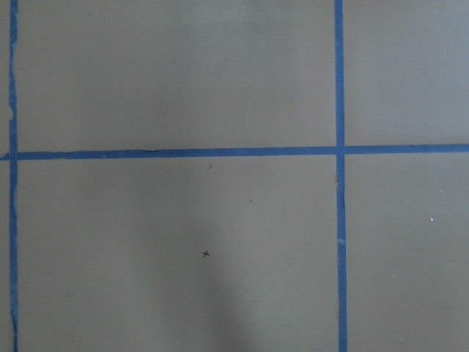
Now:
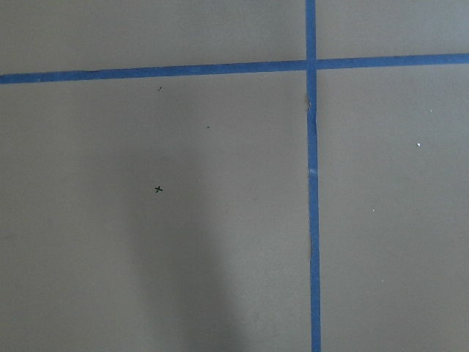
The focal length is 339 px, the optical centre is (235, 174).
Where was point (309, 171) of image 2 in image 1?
[338, 240]
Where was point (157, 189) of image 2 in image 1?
[205, 254]
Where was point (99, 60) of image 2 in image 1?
[159, 141]
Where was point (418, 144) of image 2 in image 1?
[431, 219]
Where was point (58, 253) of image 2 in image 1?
[113, 310]
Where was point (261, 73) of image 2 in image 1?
[297, 156]
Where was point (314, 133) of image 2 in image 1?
[343, 208]
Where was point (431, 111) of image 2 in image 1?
[441, 191]
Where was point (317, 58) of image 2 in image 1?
[345, 144]
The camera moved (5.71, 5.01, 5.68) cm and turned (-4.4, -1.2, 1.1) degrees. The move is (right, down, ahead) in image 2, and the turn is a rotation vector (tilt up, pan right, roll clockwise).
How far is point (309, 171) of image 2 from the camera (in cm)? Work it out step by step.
In image 1: (338, 240)
Lens distortion: small
Without the rotation = (338, 240) rotated by (4.4, 1.2, -1.1) degrees = (346, 212)
Shift in y = 212 - 171 = 41 px
Pixels from centre = 212 - 174 = 38 px
Depth = (focal length × move down - pixels from centre × move ahead) / shift = (339 × 5.01 - 38 × 5.68) / 41 = (1698.39 - 215.84) / 41 = 1482.55 / 41 = 36.2 cm
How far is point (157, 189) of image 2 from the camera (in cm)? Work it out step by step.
In image 1: (205, 254)
Lens distortion: small
Without the rotation = (205, 254) rotated by (4.4, 1.2, -1.1) degrees = (214, 227)
Shift in x = 214 - 157 = 57 px
Pixels from centre = 214 - 235 = -21 px
Depth = (focal length × move right - pixels from centre × move ahead) / shift = (339 × 5.71 - (-21) × 5.68) / 57 = (1935.69 - (-119.28)) / 57 = 2054.97 / 57 = 36.1 cm
